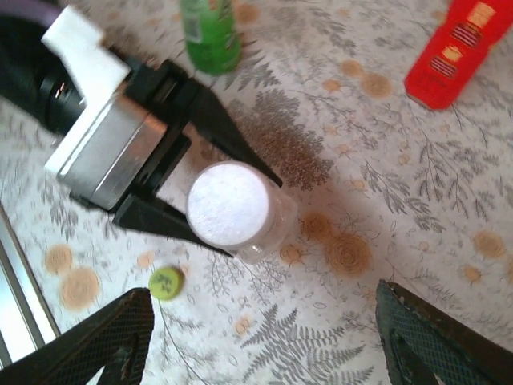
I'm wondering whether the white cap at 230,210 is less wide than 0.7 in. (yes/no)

no

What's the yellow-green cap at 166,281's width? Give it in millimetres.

31 mm

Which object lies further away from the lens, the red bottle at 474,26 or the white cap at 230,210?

the red bottle

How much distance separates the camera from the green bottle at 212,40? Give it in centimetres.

35.3 cm

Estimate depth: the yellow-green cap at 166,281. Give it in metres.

0.292 m

